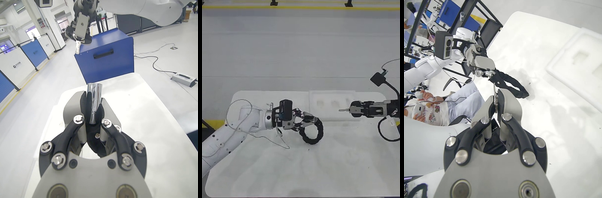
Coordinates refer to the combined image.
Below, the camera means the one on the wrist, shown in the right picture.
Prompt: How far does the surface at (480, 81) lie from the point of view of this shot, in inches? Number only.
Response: 27.0

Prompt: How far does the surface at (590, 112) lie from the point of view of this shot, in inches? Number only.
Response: 12.1

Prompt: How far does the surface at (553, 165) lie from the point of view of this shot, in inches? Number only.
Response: 13.8

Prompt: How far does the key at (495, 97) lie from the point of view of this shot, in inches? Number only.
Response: 4.8

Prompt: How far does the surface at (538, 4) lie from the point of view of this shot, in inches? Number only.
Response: 44.2

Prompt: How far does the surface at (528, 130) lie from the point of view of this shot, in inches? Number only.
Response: 16.9

